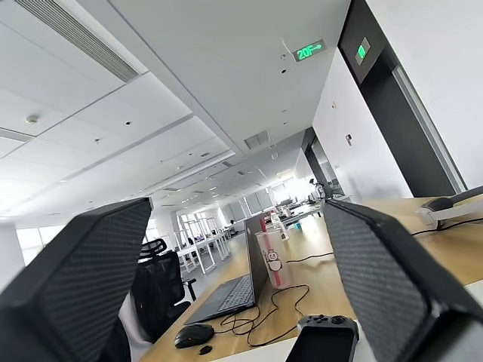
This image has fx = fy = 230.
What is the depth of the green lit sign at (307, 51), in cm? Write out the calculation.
Actual size ≈ 33.4 cm
Edge pixels: (294, 58), (324, 43)
Size in pixels = √((324 − 294)² + (58 − 43)²) = 34 px
Distance = focal length × actual size ÷ size in pixels = 230 × 33.4 ÷ 34 = 225.9 cm
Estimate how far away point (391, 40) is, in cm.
189.5
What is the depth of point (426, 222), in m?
0.639
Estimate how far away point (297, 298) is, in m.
0.579
